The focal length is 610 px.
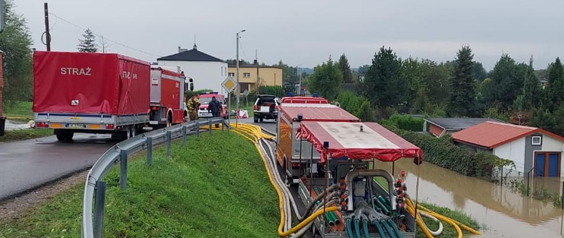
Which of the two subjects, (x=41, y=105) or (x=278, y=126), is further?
(x=278, y=126)

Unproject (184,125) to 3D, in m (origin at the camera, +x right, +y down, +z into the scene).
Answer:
(-2.74, 0.19, 17.52)

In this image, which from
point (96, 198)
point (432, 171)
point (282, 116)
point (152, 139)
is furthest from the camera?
point (432, 171)

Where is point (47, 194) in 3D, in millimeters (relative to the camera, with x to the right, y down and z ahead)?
(-3658, 1185, 9864)

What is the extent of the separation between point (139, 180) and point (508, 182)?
2523cm

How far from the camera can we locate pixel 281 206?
1747 cm

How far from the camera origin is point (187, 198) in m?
11.0

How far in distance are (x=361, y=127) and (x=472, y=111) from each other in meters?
54.3

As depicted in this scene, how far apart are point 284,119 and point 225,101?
1137 inches

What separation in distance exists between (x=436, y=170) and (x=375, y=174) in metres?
23.6

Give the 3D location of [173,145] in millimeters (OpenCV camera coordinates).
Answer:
(-2942, 734, 16966)

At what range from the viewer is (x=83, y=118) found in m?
19.1

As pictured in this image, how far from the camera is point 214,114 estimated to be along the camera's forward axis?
114 ft

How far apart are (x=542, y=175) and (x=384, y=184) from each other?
12146mm

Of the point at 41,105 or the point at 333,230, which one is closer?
the point at 333,230

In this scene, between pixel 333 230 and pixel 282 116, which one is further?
pixel 282 116

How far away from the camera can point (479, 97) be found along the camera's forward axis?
75256mm

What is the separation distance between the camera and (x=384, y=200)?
15.2 meters

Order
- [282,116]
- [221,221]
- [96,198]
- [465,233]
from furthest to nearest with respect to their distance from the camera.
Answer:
[282,116]
[465,233]
[221,221]
[96,198]

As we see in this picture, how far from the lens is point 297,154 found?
19695mm

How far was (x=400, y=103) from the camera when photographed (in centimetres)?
6694

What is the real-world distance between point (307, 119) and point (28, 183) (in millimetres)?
9119

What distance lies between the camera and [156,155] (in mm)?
14528
